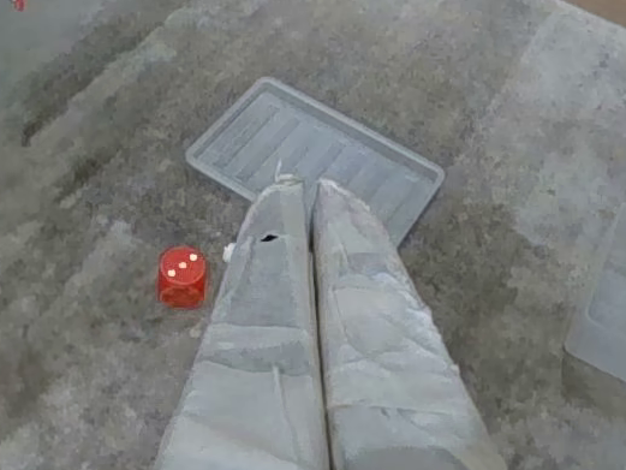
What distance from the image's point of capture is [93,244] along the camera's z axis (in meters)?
0.85

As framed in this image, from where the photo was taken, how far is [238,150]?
0.96 metres

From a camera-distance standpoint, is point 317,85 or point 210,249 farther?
point 317,85

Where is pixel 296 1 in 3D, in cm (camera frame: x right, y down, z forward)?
(-2.9, -34.0, 114.7)

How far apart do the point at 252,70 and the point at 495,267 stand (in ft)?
1.34

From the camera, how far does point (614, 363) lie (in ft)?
2.87

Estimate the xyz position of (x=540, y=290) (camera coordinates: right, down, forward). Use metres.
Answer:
(0.253, 0.063, 0.915)

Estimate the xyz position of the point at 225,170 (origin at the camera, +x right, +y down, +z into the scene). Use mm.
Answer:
(-109, -78, 936)

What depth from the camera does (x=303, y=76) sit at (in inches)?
41.60

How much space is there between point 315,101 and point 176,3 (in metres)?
0.26

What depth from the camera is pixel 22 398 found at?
0.73 metres

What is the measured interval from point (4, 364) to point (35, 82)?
400mm

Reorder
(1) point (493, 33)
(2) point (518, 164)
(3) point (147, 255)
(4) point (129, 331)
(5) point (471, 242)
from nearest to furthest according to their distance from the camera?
1. (4) point (129, 331)
2. (3) point (147, 255)
3. (5) point (471, 242)
4. (2) point (518, 164)
5. (1) point (493, 33)

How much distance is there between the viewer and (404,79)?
108.4cm

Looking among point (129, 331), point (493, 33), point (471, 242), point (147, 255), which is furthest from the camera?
point (493, 33)

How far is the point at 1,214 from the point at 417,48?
616 mm

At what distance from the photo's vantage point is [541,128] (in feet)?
3.51

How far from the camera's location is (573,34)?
1.20 m

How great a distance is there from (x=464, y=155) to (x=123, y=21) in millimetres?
498

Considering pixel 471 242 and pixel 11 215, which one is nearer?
pixel 11 215

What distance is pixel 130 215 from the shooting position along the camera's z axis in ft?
2.88

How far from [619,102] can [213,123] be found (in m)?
0.57

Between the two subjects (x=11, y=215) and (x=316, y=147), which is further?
(x=316, y=147)
